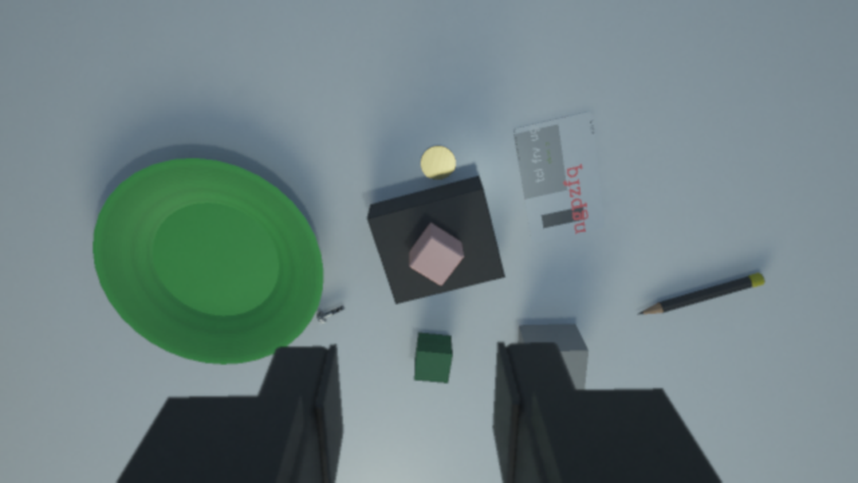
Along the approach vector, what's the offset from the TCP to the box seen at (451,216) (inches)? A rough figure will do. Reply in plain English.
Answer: The box seen at (451,216) is 10 inches ahead.
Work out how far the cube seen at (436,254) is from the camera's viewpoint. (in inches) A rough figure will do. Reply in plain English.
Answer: It's about 14 inches away.
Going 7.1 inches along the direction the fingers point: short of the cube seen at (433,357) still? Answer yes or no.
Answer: yes
